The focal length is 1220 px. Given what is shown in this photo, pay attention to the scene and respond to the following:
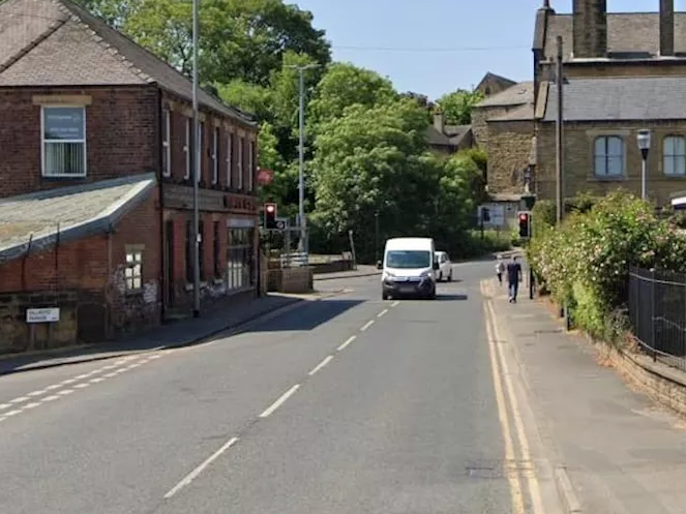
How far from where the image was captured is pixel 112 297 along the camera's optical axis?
3113 centimetres

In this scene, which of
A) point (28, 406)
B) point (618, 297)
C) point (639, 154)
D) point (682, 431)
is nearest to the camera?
point (682, 431)

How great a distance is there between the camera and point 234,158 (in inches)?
1848

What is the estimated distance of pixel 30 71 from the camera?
36.5 metres

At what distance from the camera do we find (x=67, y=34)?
38527 mm

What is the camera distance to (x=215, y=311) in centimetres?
4022

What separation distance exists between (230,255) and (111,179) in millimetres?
10658

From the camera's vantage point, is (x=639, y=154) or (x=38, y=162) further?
(x=639, y=154)

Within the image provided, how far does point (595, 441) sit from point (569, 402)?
3683 millimetres

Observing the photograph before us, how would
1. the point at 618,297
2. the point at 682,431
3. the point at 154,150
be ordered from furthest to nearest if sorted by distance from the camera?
the point at 154,150 > the point at 618,297 > the point at 682,431

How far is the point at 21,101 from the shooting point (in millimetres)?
35821

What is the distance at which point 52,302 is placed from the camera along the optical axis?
28674 mm

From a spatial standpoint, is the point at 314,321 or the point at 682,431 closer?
the point at 682,431

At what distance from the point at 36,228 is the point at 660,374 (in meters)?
17.5

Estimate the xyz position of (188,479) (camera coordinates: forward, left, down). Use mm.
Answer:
(12720, 1600, 2308)

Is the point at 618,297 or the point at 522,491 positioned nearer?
the point at 522,491

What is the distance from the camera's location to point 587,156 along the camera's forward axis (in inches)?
2086

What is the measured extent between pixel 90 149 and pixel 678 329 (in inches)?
853

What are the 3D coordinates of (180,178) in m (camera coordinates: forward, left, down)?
(38.25, 5.08, -2.46)

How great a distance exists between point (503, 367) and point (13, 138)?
18.2m

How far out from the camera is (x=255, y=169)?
51281 mm

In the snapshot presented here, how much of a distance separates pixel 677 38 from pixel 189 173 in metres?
43.1

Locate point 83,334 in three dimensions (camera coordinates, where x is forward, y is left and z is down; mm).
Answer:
(29852, 6332, 1891)
